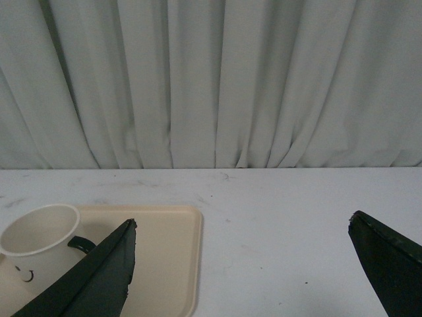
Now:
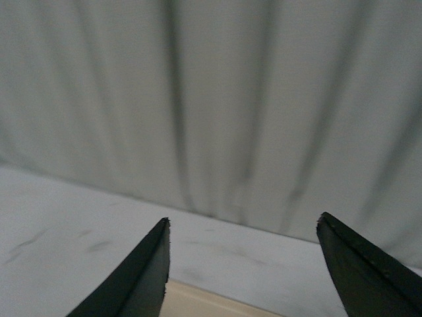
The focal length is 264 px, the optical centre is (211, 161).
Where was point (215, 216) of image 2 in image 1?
[118, 165]
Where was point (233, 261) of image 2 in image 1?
[135, 188]
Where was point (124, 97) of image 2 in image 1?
out of view
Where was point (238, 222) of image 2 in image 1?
[136, 165]
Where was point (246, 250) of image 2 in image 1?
[145, 180]
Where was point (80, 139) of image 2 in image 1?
out of view
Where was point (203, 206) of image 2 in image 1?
[105, 159]
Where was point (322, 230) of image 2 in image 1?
on the gripper
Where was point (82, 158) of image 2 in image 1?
out of view
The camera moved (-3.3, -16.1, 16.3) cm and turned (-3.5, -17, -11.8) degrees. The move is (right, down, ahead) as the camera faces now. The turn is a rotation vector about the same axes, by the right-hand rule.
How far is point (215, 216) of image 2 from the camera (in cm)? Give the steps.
Same point in image 1: (118, 165)
Lens distortion: small
With the camera's turn undone = (118, 165) rotated by (3.5, 17, 11.8) degrees = (202, 139)
Parallax in y = 139 − 216 = -77 px
Pixels from centre = 139 − 161 = -22 px
Depth = (focal length × move down − pixels from centre × move ahead) ÷ parallax = (264 × (-16.1) − (-22) × 16.3) ÷ (-77) = (-4250.4 − (-358.6)) ÷ (-77) = -3891.8 ÷ (-77) = 50.5 cm
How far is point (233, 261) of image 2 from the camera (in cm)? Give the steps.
Same point in image 1: (135, 188)
Lens distortion: small
With the camera's turn undone = (135, 188) rotated by (3.5, 17, 11.8) degrees = (213, 163)
Parallax in y = 163 − 261 = -98 px
Pixels from centre = 163 − 161 = 2 px
Depth = (focal length × move down − pixels from centre × move ahead) ÷ parallax = (264 × (-16.1) − 2 × 16.3) ÷ (-98) = (-4250.4 − 32.6) ÷ (-98) = -4283 ÷ (-98) = 43.7 cm
